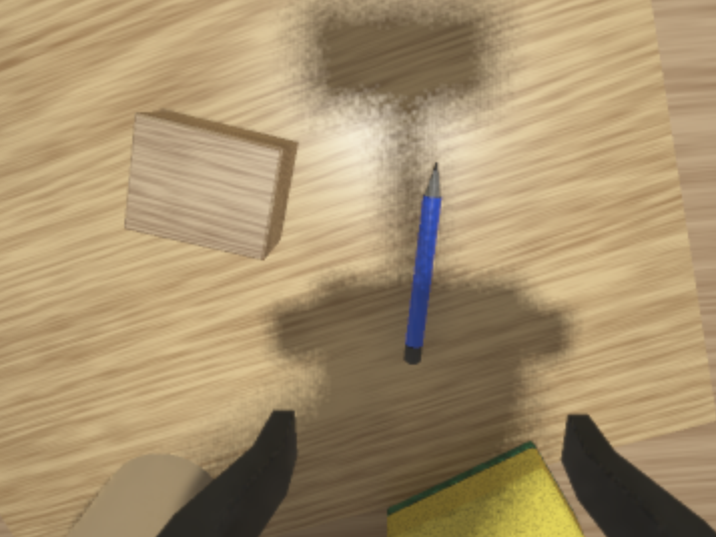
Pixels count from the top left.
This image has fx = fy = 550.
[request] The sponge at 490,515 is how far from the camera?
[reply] 0.300 metres
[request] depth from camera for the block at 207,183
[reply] 0.243 metres
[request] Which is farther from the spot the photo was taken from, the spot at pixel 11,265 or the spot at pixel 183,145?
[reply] the spot at pixel 11,265
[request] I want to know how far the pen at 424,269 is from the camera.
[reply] 0.281 metres
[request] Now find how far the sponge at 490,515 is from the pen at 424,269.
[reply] 0.145 metres
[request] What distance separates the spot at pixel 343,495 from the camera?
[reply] 0.337 metres
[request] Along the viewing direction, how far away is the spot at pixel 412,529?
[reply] 0.308 metres
